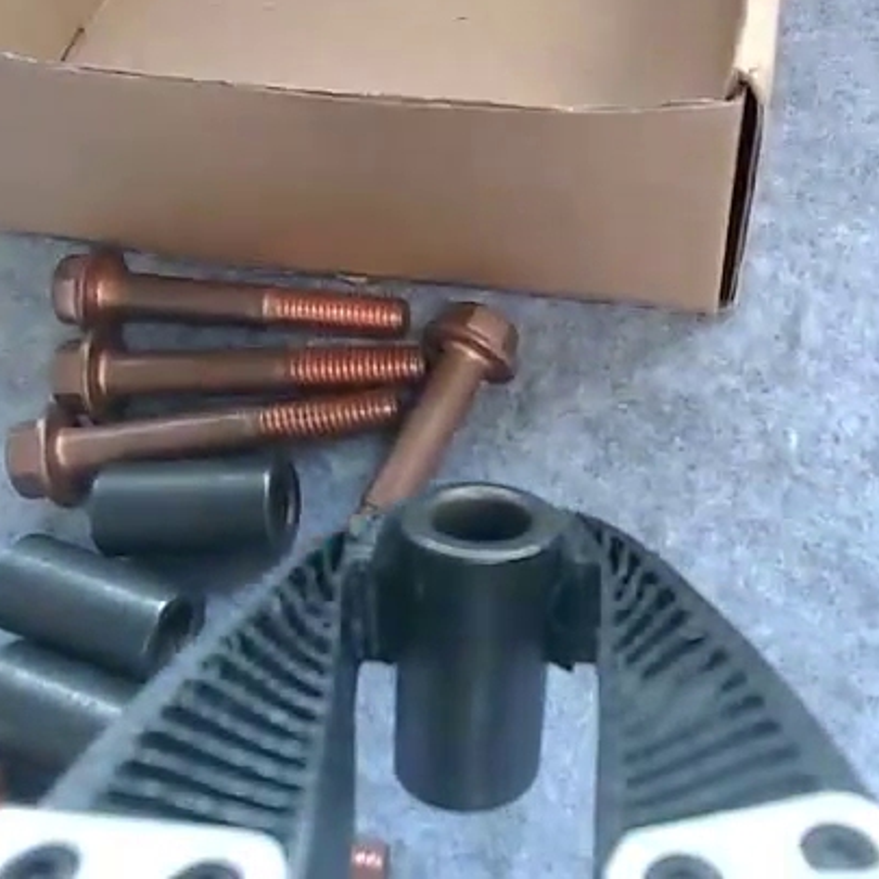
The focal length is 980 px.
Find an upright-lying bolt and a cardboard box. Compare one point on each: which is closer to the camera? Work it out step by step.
Upright-lying bolt: pixel (94, 374), depth ~ 19.3 cm
Cardboard box: pixel (476, 59), depth ~ 25.0 cm
Comparison: 19.3 < 25.0
Closer to the camera: upright-lying bolt
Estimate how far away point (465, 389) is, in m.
0.190
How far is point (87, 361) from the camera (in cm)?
19.2
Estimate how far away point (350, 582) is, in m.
0.109
